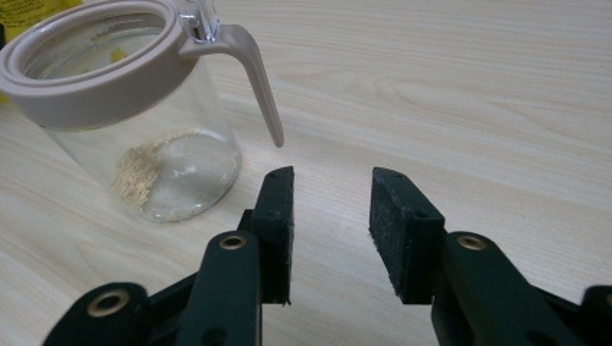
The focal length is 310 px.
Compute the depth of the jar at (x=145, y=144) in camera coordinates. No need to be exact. Its depth is about 14 cm.
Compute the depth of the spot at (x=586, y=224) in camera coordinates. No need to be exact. Its depth is about 15 cm.
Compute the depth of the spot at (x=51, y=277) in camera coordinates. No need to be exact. Its depth is about 17 cm.
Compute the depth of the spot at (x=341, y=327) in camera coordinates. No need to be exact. Its depth is about 14 cm.
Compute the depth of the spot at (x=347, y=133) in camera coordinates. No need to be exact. Its depth is about 21 cm.
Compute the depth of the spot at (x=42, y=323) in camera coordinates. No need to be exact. Its depth is about 15 cm.
